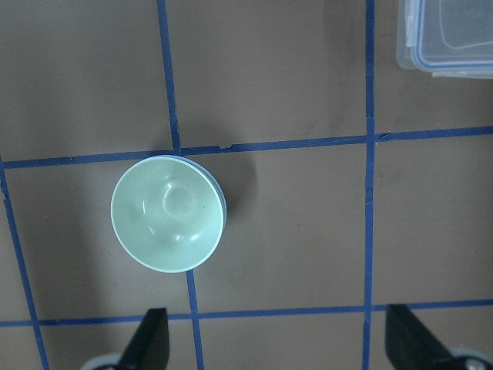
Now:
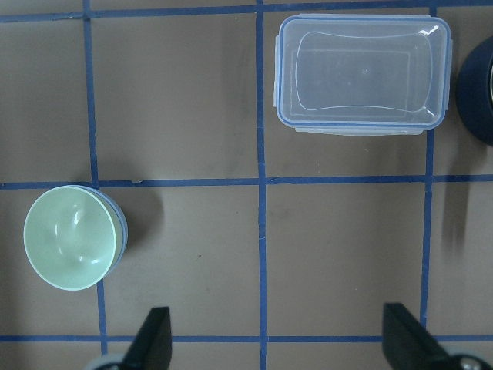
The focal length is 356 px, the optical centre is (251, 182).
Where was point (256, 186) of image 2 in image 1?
[364, 145]
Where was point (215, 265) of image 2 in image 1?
[316, 235]
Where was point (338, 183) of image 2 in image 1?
[459, 137]
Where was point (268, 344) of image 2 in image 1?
[373, 313]
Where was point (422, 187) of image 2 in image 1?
out of view
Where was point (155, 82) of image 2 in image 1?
[243, 25]
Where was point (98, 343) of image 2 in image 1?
[190, 320]
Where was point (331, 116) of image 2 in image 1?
[480, 56]
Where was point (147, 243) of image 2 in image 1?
[239, 215]
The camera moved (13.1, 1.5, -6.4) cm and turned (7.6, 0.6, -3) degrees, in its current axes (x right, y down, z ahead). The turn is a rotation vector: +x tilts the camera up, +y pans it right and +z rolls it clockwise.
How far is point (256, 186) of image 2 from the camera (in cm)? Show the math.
Same point in image 1: (364, 145)
Lens distortion: small
Corrected for the turn = (364, 145) rotated by (-7.6, -0.6, 3) degrees = (360, 198)
Parallax in x = 360 - 256 = 104 px
Pixels from centre = 360 - 251 = 109 px
Depth = (focal length * move right - pixels from centre * move ahead) / parallax = (356 * 13.1 - 109 * (-6.4)) / 104 = (4663.6 - (-697.6)) / 104 = 5361.2 / 104 = 51.5 cm
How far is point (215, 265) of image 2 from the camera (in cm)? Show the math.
Same point in image 1: (316, 235)
Lens distortion: small
Corrected for the turn = (316, 235) rotated by (-7.6, -0.6, 3) degrees = (310, 288)
Parallax in x = 310 - 215 = 95 px
Pixels from centre = 310 - 251 = 59 px
Depth = (focal length * move right - pixels from centre * move ahead) / parallax = (356 * 13.1 - 59 * (-6.4)) / 95 = (4663.6 - (-377.6)) / 95 = 5041.2 / 95 = 53.1 cm
